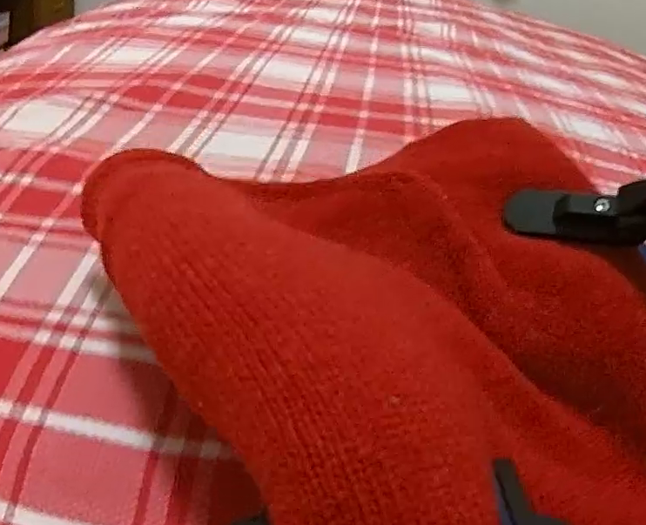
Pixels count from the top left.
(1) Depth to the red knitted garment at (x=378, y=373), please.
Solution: 10.2 centimetres
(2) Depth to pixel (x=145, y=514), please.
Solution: 15.5 centimetres
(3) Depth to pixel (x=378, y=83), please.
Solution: 51.4 centimetres
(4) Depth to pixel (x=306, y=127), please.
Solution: 40.8 centimetres
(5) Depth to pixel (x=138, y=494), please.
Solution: 16.1 centimetres
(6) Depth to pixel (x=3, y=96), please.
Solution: 40.4 centimetres
